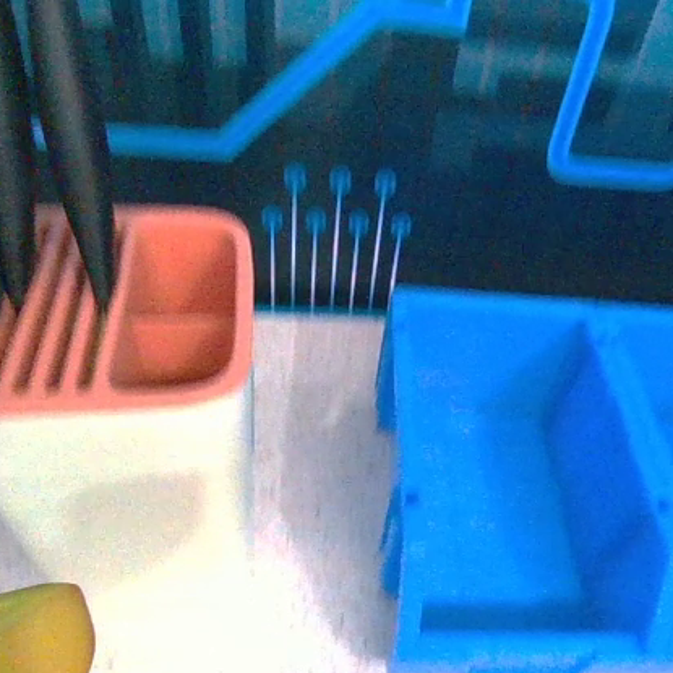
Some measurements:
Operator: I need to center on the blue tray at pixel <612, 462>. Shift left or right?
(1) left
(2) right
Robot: (2)
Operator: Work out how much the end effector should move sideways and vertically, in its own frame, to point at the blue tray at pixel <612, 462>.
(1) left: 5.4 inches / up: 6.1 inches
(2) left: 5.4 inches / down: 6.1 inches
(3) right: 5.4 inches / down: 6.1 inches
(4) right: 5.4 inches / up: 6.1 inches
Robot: (3)
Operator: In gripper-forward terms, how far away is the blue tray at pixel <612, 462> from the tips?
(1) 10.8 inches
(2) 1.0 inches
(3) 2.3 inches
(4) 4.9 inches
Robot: (1)
